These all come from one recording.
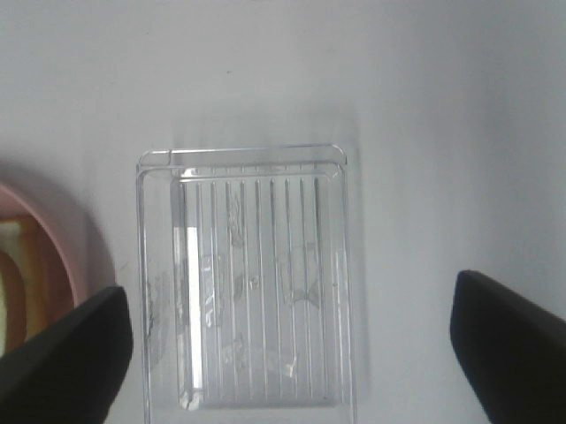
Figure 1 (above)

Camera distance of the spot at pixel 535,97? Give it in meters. 0.321
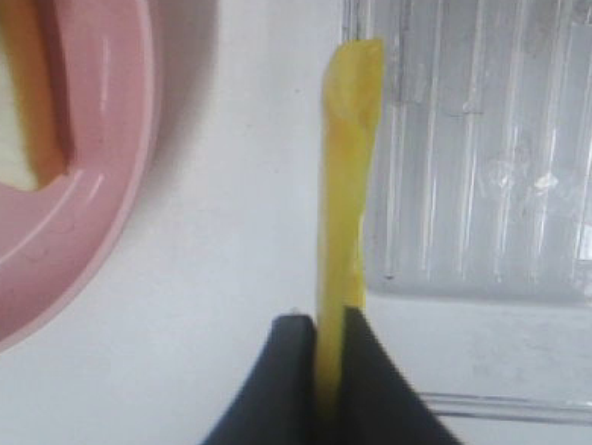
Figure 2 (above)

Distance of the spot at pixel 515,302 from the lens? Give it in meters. 0.243
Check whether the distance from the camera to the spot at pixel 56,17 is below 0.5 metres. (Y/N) Y
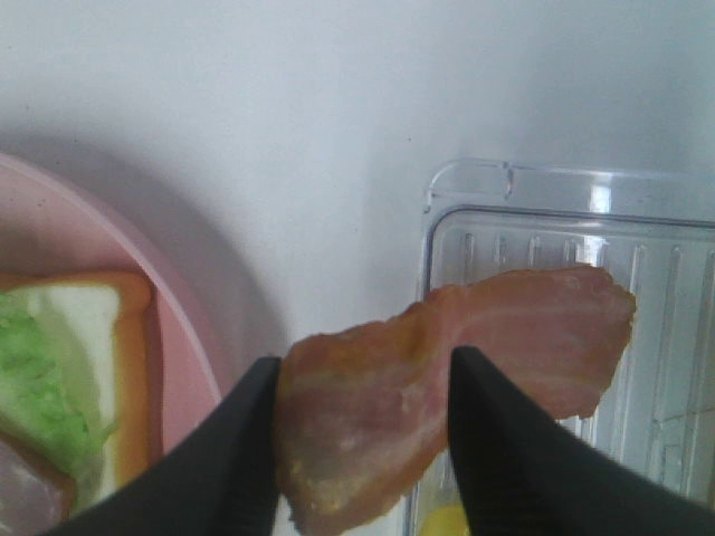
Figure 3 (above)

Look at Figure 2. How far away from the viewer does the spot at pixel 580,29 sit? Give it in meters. 0.219
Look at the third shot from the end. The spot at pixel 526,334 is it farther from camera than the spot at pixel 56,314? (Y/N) N
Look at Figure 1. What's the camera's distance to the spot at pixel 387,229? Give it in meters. 0.330
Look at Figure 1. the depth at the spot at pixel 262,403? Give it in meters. 0.324
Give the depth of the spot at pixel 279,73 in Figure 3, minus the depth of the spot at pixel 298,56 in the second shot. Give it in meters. -0.033
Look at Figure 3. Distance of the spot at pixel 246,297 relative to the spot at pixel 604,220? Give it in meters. 0.124
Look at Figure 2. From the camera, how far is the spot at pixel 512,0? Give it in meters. 0.217
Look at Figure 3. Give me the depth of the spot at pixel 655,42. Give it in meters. 0.177
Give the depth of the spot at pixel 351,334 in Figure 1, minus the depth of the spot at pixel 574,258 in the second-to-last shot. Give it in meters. 0.095
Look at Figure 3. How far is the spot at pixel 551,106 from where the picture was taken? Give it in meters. 0.182
